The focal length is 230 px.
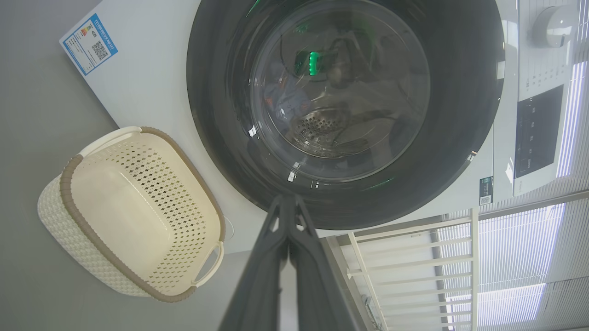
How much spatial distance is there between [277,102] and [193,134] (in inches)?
7.28

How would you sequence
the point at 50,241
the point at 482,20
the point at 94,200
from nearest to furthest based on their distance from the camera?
the point at 482,20
the point at 50,241
the point at 94,200

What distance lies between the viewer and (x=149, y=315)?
42.4 centimetres

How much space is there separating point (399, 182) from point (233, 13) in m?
0.370

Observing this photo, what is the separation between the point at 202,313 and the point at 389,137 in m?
0.584

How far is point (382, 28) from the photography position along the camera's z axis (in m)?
0.317

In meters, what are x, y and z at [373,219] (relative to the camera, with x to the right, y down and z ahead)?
(0.148, 0.108, 0.411)

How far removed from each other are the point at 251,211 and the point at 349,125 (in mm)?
292

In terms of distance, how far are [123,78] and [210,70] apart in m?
0.202

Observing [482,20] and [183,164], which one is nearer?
[482,20]

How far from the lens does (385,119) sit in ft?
1.205

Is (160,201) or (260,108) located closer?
(260,108)

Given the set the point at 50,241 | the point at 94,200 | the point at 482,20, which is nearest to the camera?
the point at 482,20

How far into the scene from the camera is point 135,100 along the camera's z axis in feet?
1.398

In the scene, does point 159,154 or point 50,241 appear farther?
point 159,154

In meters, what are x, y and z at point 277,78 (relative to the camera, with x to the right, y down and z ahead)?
(-0.027, -0.139, 0.373)

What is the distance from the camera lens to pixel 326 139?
1.332 ft

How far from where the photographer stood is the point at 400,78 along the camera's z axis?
0.337 metres

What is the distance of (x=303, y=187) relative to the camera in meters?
0.427

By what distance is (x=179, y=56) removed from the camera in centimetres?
37.1

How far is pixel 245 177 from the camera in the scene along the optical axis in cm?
41.2

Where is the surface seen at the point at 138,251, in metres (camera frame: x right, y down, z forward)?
(-0.318, 0.185, 0.450)

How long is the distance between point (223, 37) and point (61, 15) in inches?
14.82
